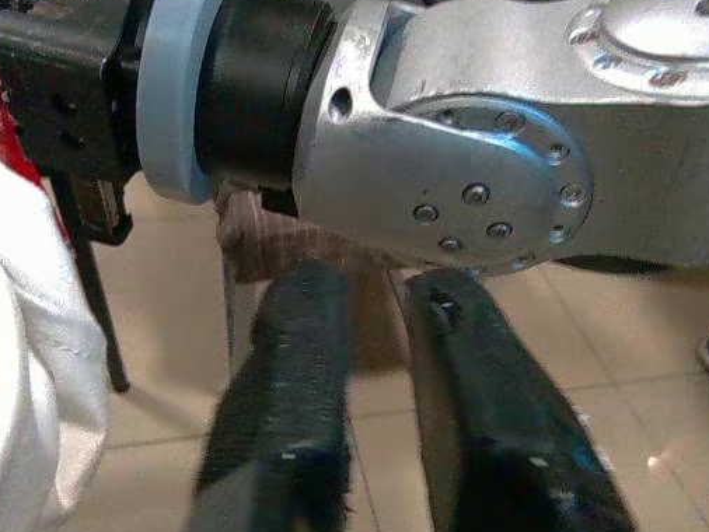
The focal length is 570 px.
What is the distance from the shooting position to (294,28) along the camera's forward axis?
4.93 inches

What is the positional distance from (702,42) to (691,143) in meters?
0.020

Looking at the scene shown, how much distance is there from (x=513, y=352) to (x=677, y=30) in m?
0.084

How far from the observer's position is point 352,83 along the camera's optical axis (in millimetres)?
118

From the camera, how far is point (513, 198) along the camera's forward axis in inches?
4.98

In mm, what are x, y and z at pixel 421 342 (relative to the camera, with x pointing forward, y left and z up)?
(81, -9, -11)

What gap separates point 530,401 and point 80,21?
11.3 centimetres

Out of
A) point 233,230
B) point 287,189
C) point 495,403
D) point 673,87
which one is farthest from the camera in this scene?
point 233,230

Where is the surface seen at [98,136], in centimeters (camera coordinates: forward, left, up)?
(12.5, 5.8, 2.9)

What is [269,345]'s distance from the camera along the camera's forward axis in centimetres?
7.1

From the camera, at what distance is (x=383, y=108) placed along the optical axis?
0.389 ft

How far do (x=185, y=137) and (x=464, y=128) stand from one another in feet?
0.201

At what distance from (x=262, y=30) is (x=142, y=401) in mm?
836

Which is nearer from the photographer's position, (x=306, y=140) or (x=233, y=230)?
(x=306, y=140)

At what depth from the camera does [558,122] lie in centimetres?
11.6

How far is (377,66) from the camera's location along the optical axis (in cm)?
12.5

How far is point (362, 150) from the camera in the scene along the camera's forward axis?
0.399 feet

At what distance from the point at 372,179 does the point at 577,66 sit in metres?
0.049

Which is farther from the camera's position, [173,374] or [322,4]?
[173,374]

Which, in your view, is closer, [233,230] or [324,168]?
[324,168]

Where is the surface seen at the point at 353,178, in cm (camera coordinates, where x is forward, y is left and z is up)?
(12.7, 0.0, 1.9)

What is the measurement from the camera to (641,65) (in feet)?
0.376

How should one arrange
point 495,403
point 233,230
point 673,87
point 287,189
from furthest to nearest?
point 233,230, point 287,189, point 673,87, point 495,403
